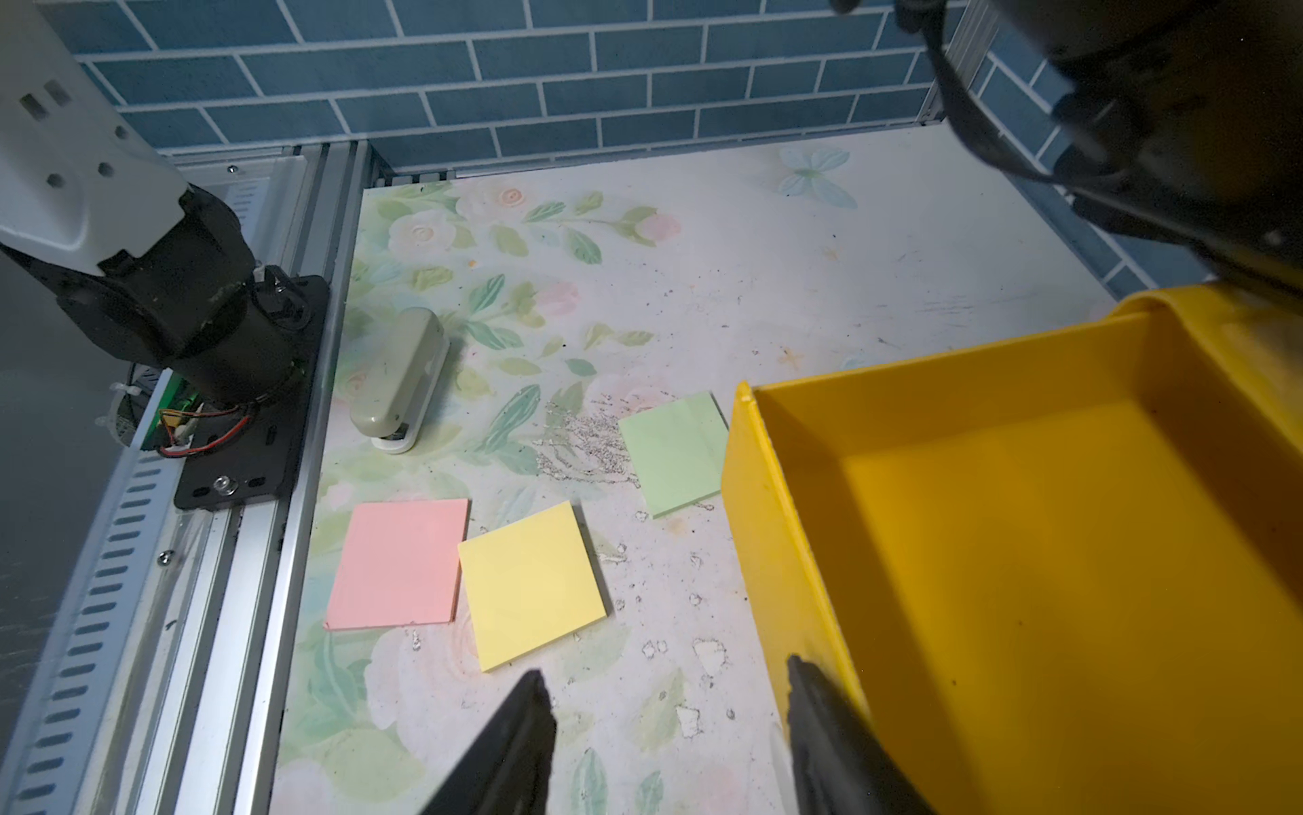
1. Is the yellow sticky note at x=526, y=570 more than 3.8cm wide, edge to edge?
Yes
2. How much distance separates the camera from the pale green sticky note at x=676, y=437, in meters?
0.354m
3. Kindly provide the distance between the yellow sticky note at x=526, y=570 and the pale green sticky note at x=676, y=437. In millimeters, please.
139mm
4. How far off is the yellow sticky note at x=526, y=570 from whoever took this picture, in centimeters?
29.7cm
